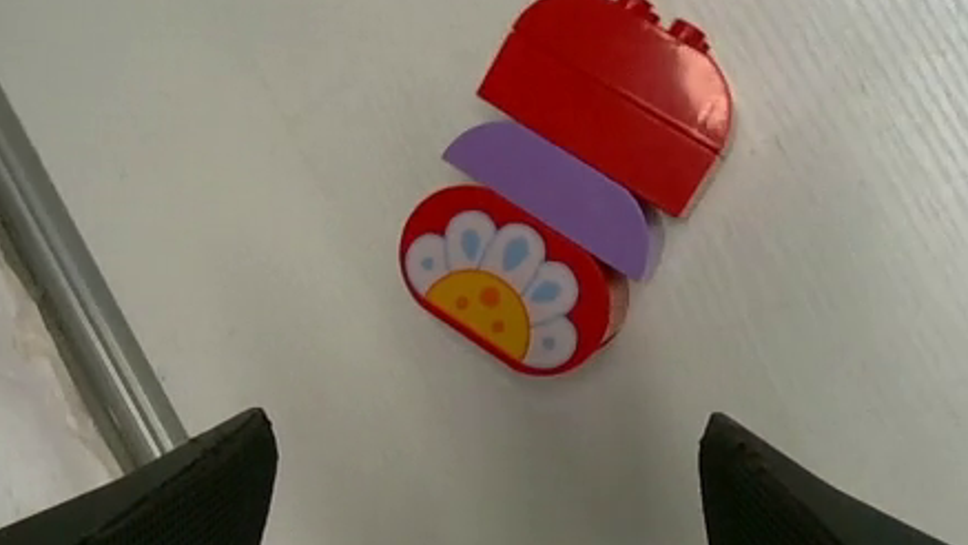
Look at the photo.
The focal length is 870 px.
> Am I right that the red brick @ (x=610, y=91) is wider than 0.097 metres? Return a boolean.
False
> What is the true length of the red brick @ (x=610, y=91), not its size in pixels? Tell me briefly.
Approximately 0.064 metres.
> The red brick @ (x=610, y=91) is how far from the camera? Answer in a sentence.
Its depth is about 0.220 metres.
